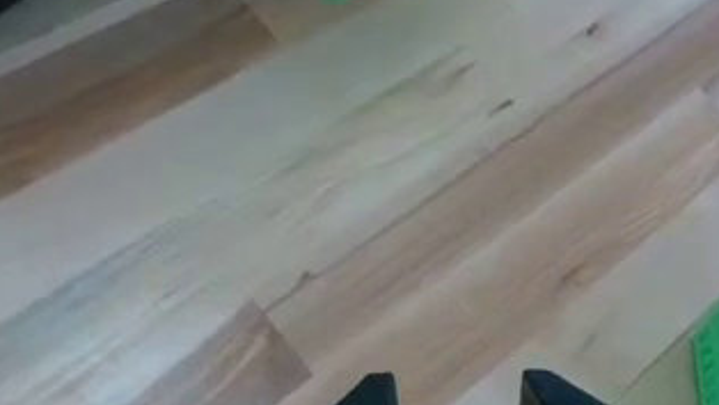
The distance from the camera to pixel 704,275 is 348 millimeters.
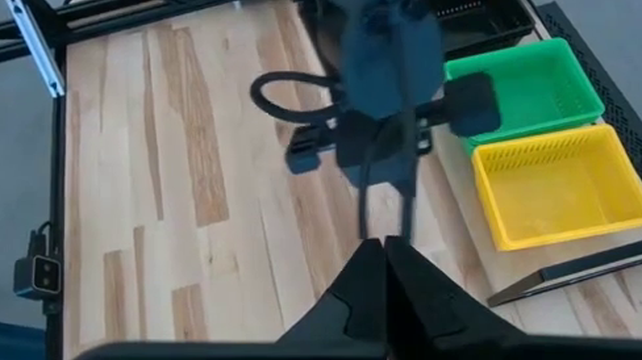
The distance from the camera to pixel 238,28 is 735 millimeters.
